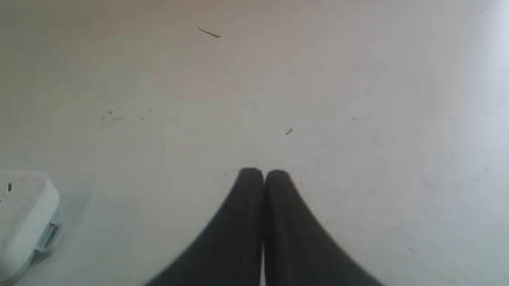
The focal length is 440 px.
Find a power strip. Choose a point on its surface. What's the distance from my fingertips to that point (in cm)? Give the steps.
Where the fingertips would meet: at (262, 196), depth ≈ 12.0 cm
Power strip: at (12, 223), depth ≈ 24.8 cm
Forward = object depth - fingertip depth = 24.8 - 12.0 = 12.8 cm
Right of the fingertips ≈ -14.0 cm
Down from the fingertips ≈ 4.8 cm
Total distance = sqrt(forward^2 + right^2 + down^2) = sqrt(12.8^2 + (-14.0)^2 + 4.8^2) = 19.6 cm
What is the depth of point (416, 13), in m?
0.448
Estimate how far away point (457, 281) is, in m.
0.234
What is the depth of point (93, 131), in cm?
36.0
